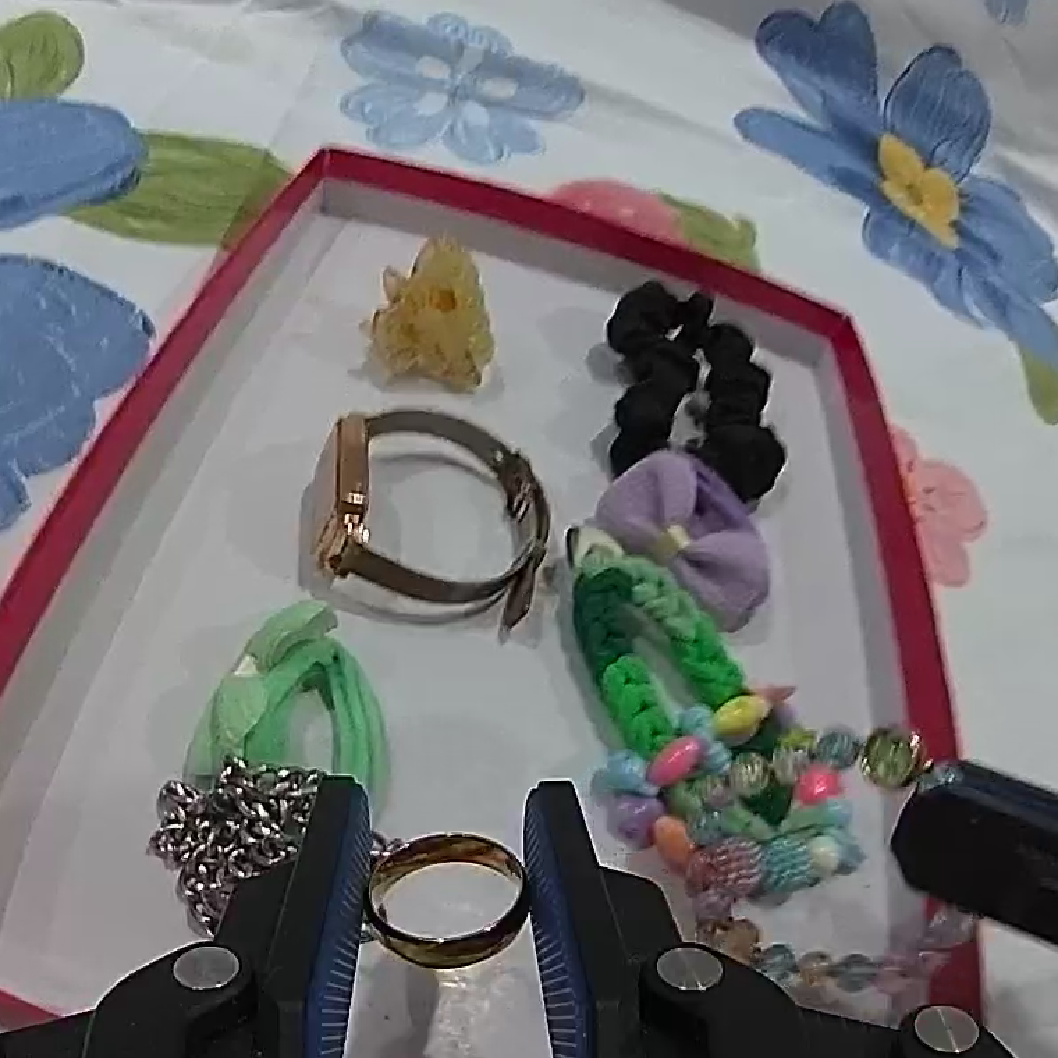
### From end to end, how long is the purple bow at (664,511)?
48 mm

